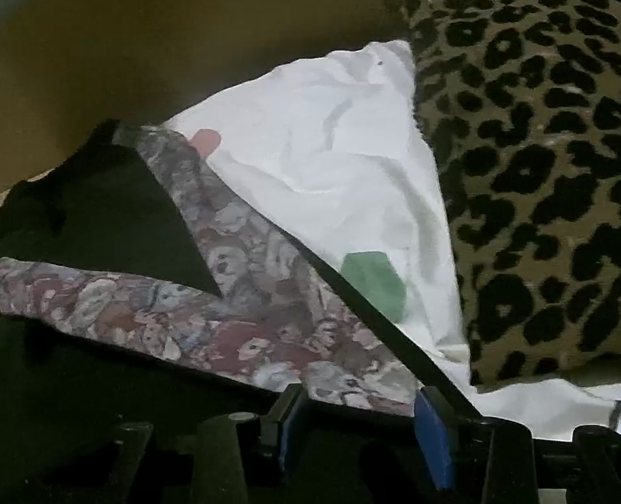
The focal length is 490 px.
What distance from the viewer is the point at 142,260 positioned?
12.97 inches

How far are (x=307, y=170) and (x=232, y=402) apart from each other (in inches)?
6.50

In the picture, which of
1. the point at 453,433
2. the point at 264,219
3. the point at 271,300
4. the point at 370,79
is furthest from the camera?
the point at 370,79

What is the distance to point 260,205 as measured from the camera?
12.74 inches

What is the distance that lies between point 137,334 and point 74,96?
0.416 metres

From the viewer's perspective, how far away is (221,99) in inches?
17.58

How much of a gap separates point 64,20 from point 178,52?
0.146m

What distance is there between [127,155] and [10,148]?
331 millimetres

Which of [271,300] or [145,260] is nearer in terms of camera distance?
[271,300]

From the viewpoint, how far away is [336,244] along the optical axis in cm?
26.8

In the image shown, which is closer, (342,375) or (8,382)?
(342,375)

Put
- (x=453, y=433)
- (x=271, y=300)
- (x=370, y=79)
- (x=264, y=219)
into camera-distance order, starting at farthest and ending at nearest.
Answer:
(x=370, y=79) → (x=264, y=219) → (x=271, y=300) → (x=453, y=433)

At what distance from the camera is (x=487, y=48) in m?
0.213

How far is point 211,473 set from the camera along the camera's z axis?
0.071 metres

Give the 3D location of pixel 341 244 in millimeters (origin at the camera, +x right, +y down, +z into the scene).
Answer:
(17, -4, 267)

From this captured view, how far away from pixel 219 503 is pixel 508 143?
18.5 cm

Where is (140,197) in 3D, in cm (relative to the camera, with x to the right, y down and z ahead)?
(-14.0, -4.6, 38.2)

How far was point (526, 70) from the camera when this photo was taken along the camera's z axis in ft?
0.648

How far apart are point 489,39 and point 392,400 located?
0.588ft

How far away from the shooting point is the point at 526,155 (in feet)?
0.620

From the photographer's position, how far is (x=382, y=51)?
0.379 m

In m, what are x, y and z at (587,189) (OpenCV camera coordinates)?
(0.109, -0.026, 0.170)
